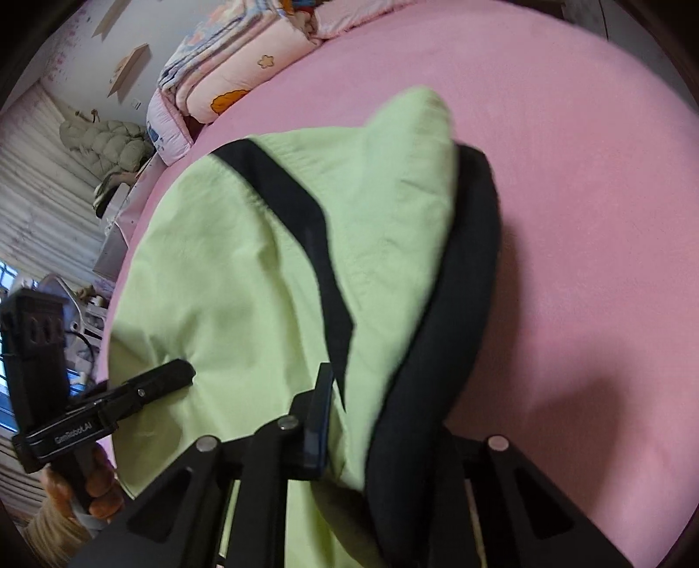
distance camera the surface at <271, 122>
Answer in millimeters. It's roughly 422 mm from the lens.
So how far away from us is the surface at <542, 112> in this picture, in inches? Looks like 5.5 in.
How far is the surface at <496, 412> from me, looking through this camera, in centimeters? The surface at <496, 412> sits about 10.3 cm away.
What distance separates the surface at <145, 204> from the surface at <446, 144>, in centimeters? It's about 145.4 cm.
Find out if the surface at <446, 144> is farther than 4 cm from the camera yep
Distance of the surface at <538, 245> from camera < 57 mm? nope
